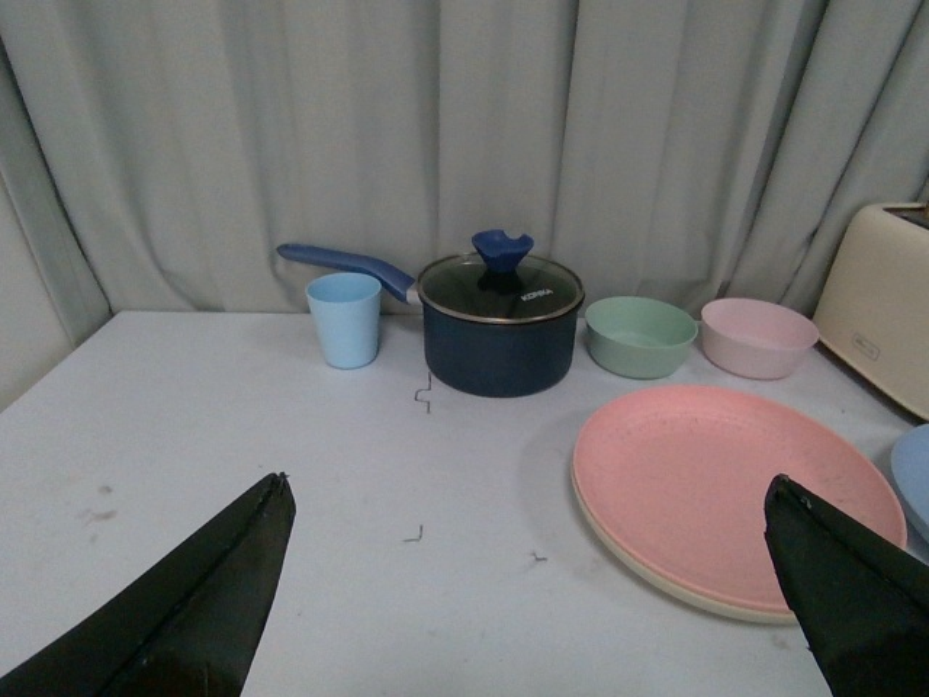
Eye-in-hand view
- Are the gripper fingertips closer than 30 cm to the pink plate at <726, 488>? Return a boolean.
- false
